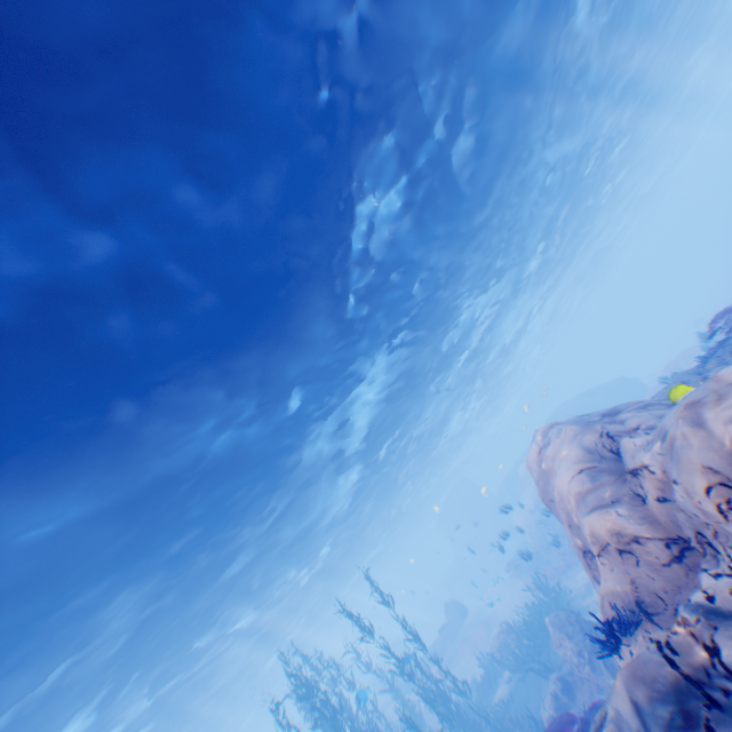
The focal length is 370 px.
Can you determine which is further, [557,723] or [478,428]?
[478,428]

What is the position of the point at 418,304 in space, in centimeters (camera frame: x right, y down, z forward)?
(235, -276, 1650)

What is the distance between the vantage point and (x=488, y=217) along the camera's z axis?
17.0 metres

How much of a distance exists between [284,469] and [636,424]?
1283 centimetres

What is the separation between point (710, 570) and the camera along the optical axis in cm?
384

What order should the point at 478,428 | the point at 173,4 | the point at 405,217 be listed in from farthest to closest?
the point at 478,428 > the point at 405,217 > the point at 173,4

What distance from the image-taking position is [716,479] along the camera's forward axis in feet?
12.0

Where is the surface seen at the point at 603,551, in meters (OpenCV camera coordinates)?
(3.69, 2.89, 5.68)

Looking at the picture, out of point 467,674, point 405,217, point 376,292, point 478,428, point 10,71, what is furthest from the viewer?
point 478,428

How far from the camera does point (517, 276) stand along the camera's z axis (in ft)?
82.0

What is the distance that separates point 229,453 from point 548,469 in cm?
964

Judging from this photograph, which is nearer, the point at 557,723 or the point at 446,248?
the point at 557,723

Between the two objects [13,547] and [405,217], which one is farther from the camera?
[405,217]

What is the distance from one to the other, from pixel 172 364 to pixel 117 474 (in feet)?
11.0

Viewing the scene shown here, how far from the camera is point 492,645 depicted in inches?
745

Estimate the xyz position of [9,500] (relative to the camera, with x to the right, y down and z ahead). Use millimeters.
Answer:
(-7495, 2827, 7699)

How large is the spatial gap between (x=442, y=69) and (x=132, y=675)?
83.0 ft

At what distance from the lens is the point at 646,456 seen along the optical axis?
5.04 metres

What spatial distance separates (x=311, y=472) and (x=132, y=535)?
8187mm

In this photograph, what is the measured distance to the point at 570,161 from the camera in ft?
67.6

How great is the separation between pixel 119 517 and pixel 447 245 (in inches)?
588

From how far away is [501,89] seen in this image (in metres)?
12.4

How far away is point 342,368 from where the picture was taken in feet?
48.3
